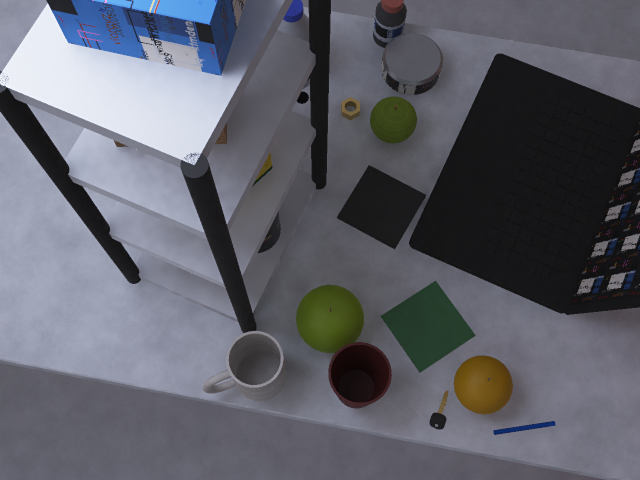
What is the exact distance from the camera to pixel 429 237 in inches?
42.06

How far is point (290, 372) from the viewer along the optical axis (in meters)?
1.019

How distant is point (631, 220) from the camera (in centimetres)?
100.9

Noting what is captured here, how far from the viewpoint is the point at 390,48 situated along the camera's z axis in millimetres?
1140

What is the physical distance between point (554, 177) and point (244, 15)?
2.001ft

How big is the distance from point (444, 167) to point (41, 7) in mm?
640

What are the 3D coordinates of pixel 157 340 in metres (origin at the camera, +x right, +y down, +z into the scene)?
(-0.207, 0.128, 1.033)

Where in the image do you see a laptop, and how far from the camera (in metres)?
(542, 192), 1.091 metres

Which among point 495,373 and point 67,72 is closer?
point 67,72

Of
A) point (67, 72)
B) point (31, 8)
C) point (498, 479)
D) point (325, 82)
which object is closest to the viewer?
point (67, 72)

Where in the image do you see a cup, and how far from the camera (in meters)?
(359, 374), 1.014 meters

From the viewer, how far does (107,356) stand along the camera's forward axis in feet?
3.364

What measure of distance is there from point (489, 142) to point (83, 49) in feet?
2.131

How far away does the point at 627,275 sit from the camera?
3.138 feet

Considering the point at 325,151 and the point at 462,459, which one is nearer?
the point at 325,151

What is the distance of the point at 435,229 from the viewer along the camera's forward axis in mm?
1072

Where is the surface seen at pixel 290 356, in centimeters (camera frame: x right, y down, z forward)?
(-3.7, 14.7, 102.6)

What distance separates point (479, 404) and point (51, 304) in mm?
554

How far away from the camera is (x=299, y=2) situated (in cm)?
101.7
